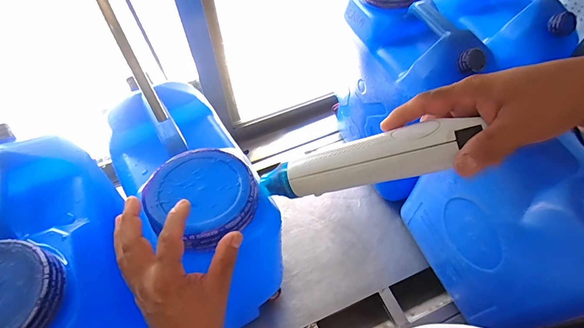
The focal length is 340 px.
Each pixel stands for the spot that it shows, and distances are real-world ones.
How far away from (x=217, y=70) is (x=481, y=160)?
605 mm

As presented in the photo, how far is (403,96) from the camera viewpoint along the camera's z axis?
23.18 inches

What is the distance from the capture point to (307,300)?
2.361 feet

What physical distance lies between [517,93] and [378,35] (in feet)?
1.398

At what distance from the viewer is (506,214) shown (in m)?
0.467

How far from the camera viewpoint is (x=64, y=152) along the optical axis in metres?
0.493

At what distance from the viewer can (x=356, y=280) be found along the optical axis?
29.04 inches

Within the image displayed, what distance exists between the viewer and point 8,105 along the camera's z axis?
1131 millimetres

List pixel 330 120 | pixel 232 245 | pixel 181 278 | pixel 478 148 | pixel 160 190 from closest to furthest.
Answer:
pixel 478 148 → pixel 181 278 → pixel 232 245 → pixel 160 190 → pixel 330 120

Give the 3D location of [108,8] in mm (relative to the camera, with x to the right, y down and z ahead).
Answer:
(-138, -117, 258)

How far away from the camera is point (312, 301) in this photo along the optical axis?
0.719 metres

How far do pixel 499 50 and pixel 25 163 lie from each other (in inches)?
30.31

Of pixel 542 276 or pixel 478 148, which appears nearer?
pixel 478 148

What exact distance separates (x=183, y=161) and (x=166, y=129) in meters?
0.061

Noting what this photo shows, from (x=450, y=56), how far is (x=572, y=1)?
32.7 centimetres

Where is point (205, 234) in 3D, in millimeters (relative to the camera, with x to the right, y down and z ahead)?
(-87, 71, 345)

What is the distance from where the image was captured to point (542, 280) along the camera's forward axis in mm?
453

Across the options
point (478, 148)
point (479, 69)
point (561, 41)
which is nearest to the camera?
point (478, 148)

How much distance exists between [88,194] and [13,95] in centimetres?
93.1

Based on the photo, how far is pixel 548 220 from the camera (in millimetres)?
426

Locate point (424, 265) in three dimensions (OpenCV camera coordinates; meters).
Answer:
(0.283, 0.218, 0.733)

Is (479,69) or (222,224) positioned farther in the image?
(479,69)

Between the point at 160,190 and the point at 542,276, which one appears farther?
the point at 542,276
